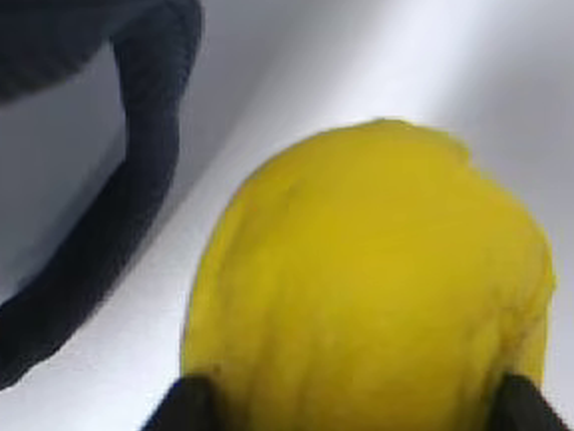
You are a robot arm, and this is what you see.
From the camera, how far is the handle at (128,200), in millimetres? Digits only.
224
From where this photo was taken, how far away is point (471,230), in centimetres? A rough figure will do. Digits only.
11
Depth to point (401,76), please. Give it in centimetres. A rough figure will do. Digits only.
21
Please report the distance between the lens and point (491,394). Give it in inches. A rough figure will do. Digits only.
4
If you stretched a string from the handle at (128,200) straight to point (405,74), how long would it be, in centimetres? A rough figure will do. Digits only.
7
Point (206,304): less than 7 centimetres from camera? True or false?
False.
